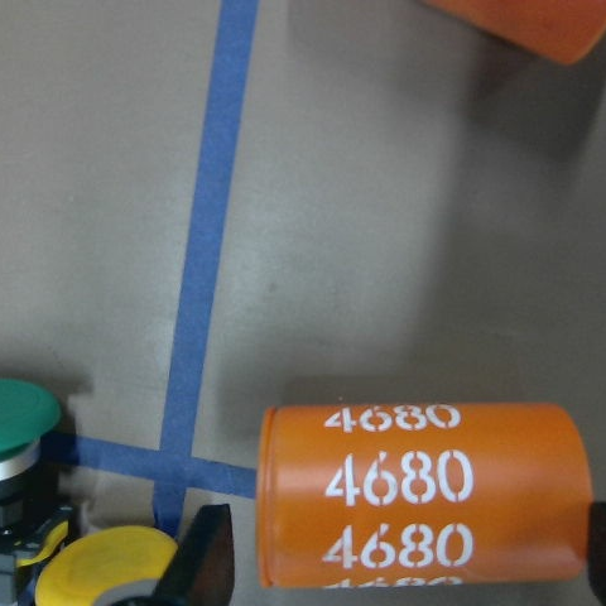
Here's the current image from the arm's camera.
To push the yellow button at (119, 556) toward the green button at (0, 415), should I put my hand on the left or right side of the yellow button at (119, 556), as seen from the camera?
right
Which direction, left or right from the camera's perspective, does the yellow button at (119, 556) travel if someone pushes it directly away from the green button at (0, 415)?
right
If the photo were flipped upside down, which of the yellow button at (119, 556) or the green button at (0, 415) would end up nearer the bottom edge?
the green button
